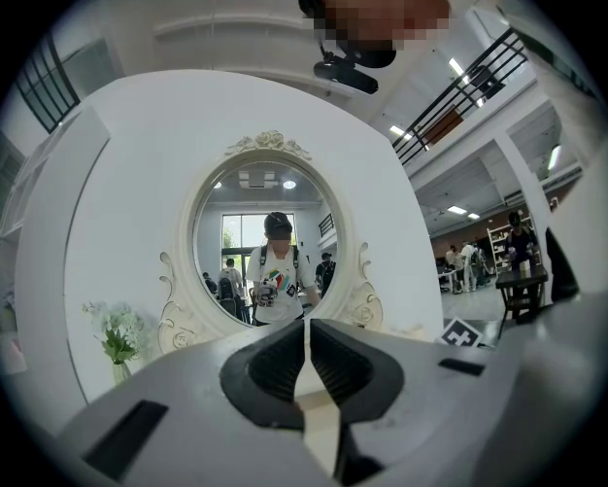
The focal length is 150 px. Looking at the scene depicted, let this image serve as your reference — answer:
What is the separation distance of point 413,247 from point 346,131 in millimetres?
727

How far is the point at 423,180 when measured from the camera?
2.00 m

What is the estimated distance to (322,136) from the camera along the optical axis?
0.61 metres

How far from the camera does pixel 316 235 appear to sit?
1.584 feet

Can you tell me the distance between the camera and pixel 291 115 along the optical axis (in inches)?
23.69

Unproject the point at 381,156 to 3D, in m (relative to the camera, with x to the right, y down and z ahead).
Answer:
(0.468, -0.535, 0.752)

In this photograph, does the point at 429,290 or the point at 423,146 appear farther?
the point at 423,146

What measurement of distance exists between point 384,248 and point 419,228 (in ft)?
1.18

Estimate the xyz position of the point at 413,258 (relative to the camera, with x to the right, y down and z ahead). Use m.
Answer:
(0.513, 0.067, 0.589)

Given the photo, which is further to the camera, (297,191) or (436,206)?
(436,206)

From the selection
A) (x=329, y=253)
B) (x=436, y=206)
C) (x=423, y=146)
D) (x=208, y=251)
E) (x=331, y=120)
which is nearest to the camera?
(x=208, y=251)

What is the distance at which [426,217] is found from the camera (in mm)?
3056

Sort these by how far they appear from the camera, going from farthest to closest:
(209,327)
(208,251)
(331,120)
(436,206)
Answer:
(436,206) > (331,120) > (208,251) > (209,327)

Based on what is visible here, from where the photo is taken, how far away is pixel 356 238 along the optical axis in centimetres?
46.1

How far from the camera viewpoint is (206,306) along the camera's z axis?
306 millimetres

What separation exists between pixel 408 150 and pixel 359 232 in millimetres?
3412

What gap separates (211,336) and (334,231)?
478mm

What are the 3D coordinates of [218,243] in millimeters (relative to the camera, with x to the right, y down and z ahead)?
(-253, -1, 394)

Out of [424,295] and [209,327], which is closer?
[209,327]

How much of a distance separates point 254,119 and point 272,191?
0.40m

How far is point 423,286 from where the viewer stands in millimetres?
570

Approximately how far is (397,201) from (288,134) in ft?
2.02

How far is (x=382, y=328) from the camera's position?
428 millimetres
